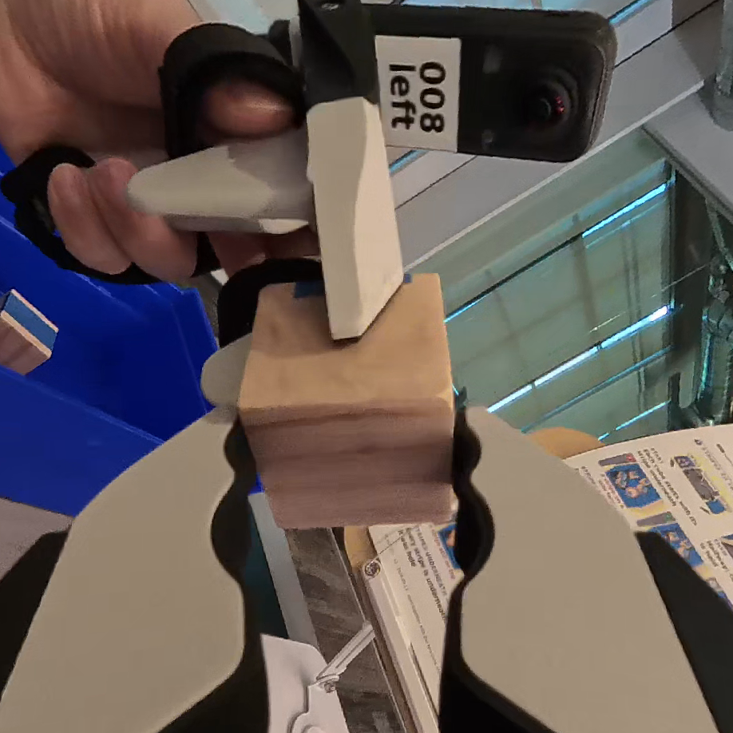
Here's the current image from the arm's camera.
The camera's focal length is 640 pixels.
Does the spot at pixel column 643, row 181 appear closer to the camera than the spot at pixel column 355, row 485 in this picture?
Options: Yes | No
No

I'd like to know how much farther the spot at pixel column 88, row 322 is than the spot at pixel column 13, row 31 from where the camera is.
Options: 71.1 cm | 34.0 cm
34.0 cm

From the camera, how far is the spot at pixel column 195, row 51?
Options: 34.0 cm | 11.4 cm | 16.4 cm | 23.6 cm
16.4 cm

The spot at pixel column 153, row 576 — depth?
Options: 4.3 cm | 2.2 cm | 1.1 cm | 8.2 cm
8.2 cm

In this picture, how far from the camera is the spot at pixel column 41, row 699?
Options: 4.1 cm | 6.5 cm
6.5 cm

